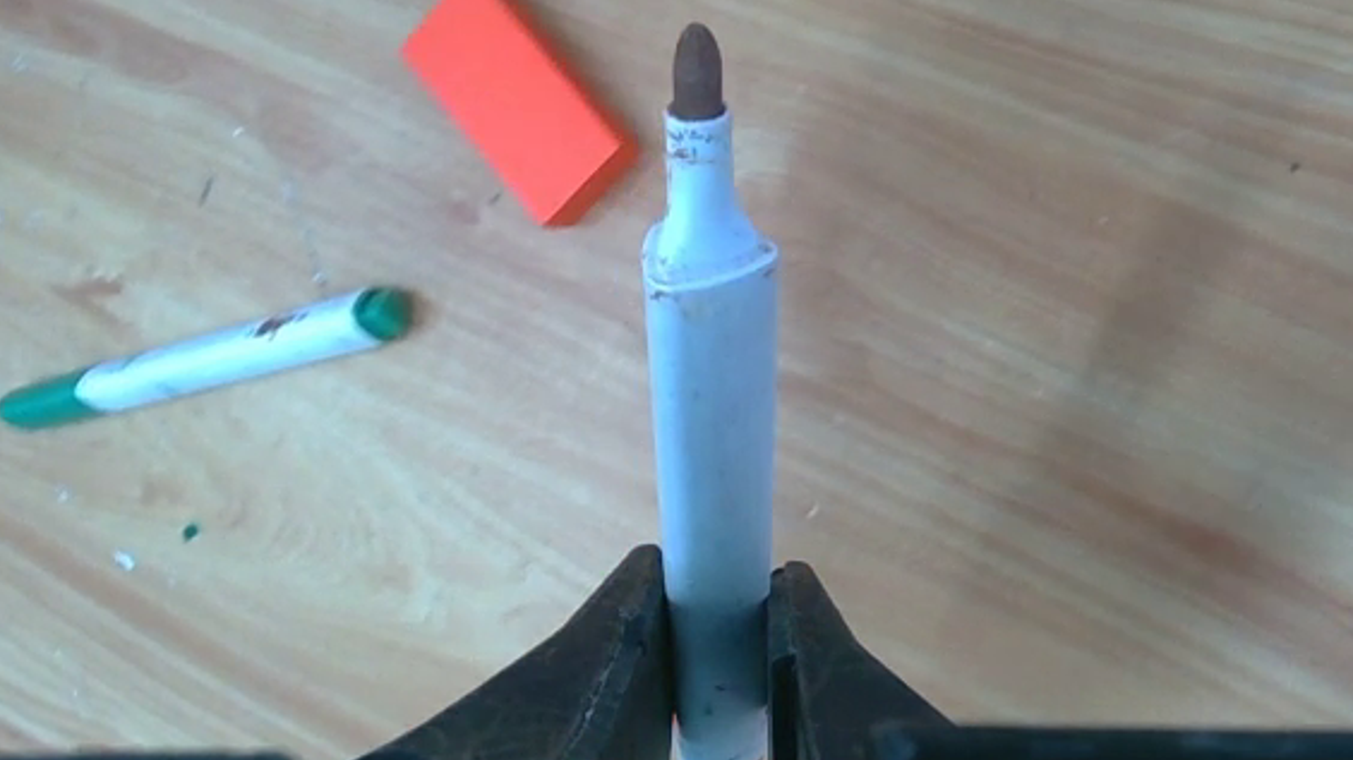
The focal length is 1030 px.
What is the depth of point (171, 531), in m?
0.270
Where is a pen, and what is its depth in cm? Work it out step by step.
Pixel: (711, 262)
Opposite edges: (653, 409), (776, 409)
Size in the image = 776 − 653 = 123 px
Real size ≈ 1.2 cm
Depth = focal length × real size ÷ size in the image = 1030 × 1.2 ÷ 123 = 10.0 cm
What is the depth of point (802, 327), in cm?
21.5
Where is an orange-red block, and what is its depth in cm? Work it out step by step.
Pixel: (536, 125)
Opposite edges: (434, 7), (599, 197)
Size in the image = √((599 − 434)² + (197 − 7)²) = 252 px
Real size ≈ 5.2 cm
Depth = focal length × real size ÷ size in the image = 1030 × 5.2 ÷ 252 = 21.3 cm
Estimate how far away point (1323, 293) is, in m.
0.188
